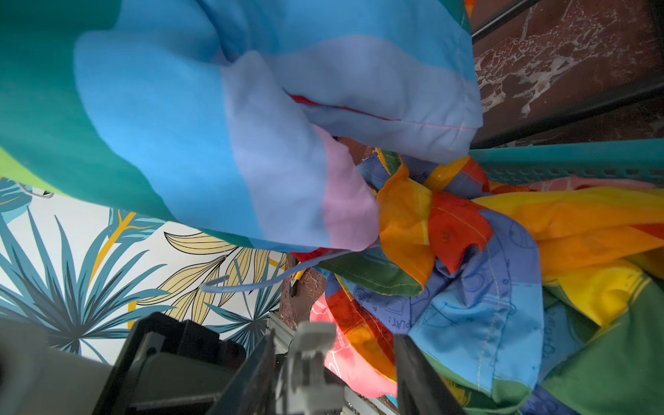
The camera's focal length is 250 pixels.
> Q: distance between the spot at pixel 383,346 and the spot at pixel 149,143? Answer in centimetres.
Close to 25.0 centimetres.
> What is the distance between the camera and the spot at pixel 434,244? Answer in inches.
I'd say 7.0 inches.
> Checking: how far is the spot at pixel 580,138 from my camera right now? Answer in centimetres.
Close to 26.5 centimetres.
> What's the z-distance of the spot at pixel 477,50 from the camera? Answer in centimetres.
Maybe 37.8 centimetres.
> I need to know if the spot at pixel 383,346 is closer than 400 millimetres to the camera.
yes
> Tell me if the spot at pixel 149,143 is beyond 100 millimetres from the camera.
no
